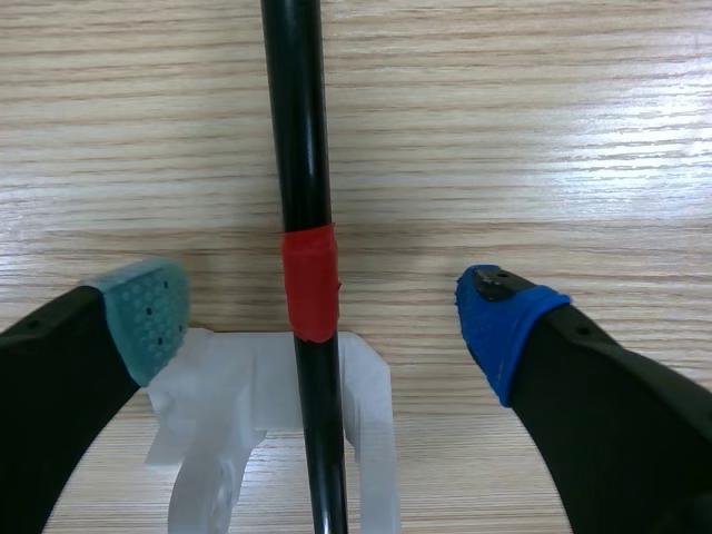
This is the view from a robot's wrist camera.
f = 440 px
Query: Does the spot at pixel <39, 328> lie farther from the camera than the spot at pixel <631, 335>? Answer yes or no.
Result: No.
Query: the spot at pixel <600, 513> vs the spot at pixel <211, 121>, which is further away
Reply in plain English.
Result: The spot at pixel <211, 121> is the more distant one.
Query: How far away does the spot at pixel <35, 65> sit from the point where this was shot? Reply in plain English.
Result: That's 11.1 cm.
Query: Distance of the spot at pixel <600, 513> relative to the spot at pixel <41, 193>? Reply in plain English.
Result: About 16.2 cm apart.
Query: Does the spot at pixel <41, 193> lie beyond 6 cm of the camera? Answer yes or no.
Result: Yes.
Query: How far is the spot at pixel <567, 151> from where the picture was taken? Reply in plain English.
Result: I'd say 12.3 cm.
